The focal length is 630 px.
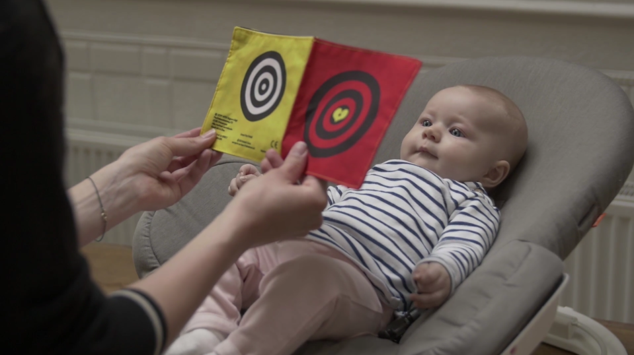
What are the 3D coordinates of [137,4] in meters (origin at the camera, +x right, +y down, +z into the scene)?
(-0.62, -0.60, 2.17)

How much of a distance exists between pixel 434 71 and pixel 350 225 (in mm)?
508

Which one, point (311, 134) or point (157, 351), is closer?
point (157, 351)

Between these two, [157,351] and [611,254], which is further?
[611,254]

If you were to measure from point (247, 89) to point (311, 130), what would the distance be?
0.14m

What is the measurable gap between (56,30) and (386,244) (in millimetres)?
637

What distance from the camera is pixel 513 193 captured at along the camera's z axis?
1147 mm

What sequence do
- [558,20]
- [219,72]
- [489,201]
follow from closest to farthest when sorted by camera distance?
[489,201], [558,20], [219,72]

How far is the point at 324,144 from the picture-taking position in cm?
86

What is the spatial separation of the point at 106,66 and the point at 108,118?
19 cm

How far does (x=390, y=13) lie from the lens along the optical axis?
1.86 metres

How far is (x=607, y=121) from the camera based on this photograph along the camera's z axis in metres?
1.08

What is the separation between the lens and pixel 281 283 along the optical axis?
901 mm

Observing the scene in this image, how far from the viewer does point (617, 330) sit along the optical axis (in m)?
1.57

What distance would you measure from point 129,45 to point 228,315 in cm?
148

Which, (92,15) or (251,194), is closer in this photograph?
(251,194)

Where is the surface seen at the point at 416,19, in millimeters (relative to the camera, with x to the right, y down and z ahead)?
(291, -461, 1833)

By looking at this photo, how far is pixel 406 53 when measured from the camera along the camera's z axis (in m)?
1.87

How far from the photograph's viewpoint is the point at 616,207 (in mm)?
1693

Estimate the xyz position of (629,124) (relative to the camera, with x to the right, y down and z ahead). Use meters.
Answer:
(0.53, -0.09, 1.06)

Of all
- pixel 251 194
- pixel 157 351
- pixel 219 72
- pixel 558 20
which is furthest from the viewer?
pixel 219 72

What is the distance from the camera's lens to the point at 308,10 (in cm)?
194

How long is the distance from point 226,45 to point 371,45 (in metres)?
0.48
